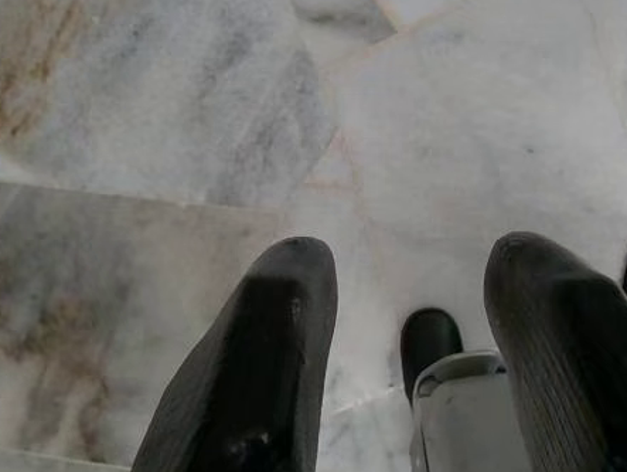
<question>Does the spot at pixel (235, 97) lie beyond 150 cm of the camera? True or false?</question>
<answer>False</answer>
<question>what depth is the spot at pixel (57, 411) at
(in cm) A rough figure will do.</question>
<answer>Its depth is about 73 cm.</answer>
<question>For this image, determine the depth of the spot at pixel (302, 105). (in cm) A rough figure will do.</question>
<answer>Roughly 68 cm.</answer>
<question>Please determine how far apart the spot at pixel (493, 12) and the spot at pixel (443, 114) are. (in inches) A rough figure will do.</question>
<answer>Somewhere around 5 in.</answer>
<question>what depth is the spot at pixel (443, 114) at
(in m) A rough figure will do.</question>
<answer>0.66 m, roughly.</answer>
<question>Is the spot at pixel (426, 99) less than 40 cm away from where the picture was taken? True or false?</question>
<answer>False</answer>
